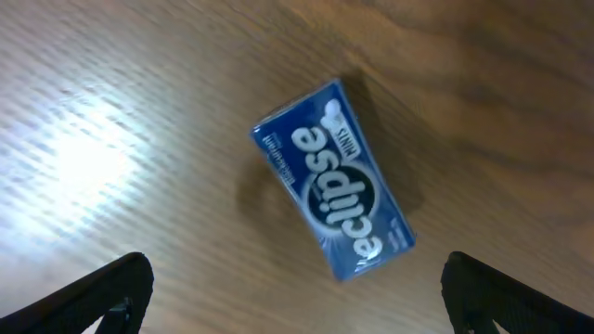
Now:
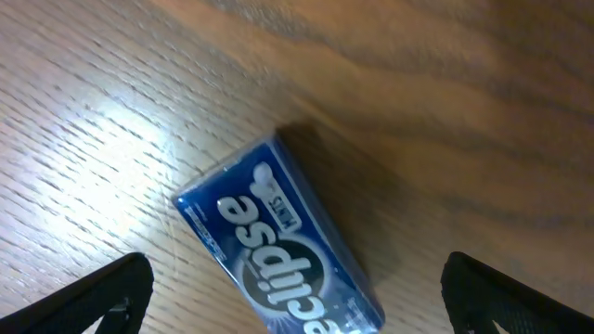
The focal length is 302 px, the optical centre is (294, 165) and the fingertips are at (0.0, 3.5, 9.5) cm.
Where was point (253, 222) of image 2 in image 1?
[321, 150]
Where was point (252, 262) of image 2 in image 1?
[317, 185]
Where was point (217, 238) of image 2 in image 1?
[289, 164]
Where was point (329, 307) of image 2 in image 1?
[375, 226]
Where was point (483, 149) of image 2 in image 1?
[491, 103]
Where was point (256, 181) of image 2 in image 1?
[326, 115]
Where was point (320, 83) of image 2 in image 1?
[368, 40]
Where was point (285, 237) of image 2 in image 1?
[346, 164]
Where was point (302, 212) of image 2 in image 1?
[360, 143]
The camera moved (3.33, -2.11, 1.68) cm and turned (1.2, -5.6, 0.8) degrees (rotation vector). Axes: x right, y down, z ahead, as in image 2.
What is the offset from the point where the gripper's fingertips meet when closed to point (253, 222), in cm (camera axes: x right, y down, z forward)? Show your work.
Match in image 1: (321, 150)
Lens distortion: small
Corrected for the turn = (321, 150) rotated by (-1.2, 5.6, -0.8) degrees = (351, 156)
Disparity in x = 351 − 253 = 98 px
Pixels from centre = 351 − 294 = 57 px
Depth = (focal length × move right − pixels from centre × move ahead) / disparity = (302 × 3.33 − 57 × 1.68) / 98 = (1005.66 − 95.76) / 98 = 909.9 / 98 = 9.3 cm
Right of the camera = (x − centre x) × depth / focal length = (253 − 294) × 9.3 / 302 = -1.3 cm
Down from the camera = (y − centre y) × depth / focal length = (222 − 165) × 9.3 / 302 = 1.8 cm
From the fingertips = (right, down, depth) − fingertips = (-1.3, 1.8, 9.3) − (0.0, 3.5, 9.5) = (-1.3, -1.7, -0.2) cm
Would closing now pinch that exact spot? maybe
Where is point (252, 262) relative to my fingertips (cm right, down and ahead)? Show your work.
Match in image 1: (317, 185)
Lens distortion: small
Corrected for the turn = (317, 185) rotated by (-1.2, 5.6, -0.8) degrees = (347, 191)
Disparity in x = 347 − 252 = 95 px
Pixels from centre = 347 − 294 = 53 px
Depth = (focal length × move right − pixels from centre × move ahead) / disparity = (302 × 3.33 − 53 × 1.68) / 95 = (1005.66 − 89.04) / 95 = 916.62 / 95 = 9.6 cm
Right of the camera = (x − centre x) × depth / focal length = (252 − 294) × 9.6 / 302 = -1.3 cm
Down from the camera = (y − centre y) × depth / focal length = (262 − 165) × 9.6 / 302 = 3.1 cm
From the fingertips = (right, down, depth) − fingertips = (-1.3, 3.1, 9.6) − (0.0, 3.5, 9.5) = (-1.3, -0.4, 0.1) cm
Would closing now pinch that exact spot? yes
